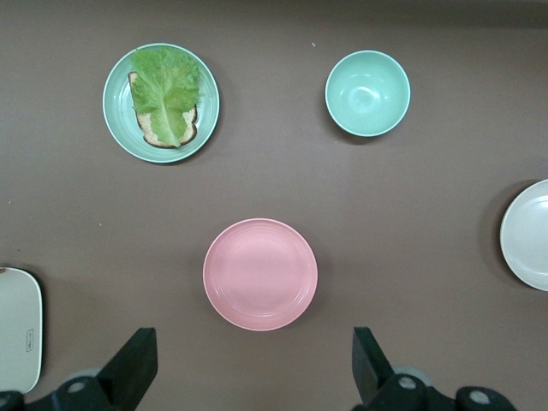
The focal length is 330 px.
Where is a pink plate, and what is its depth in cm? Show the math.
Location: (259, 265)
Edges: (206, 256), (314, 292)
Span in pixels = sqrt((314 - 206)**2 + (292 - 256)**2) = 114 px
Real span ~ 19.7 cm
Distance from the camera = focal length * real span / span in pixels = 330 * 19.7 / 114 = 57.0 cm
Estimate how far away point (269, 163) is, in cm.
58.3
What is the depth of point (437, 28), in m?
0.560
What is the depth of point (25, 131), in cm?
58.8
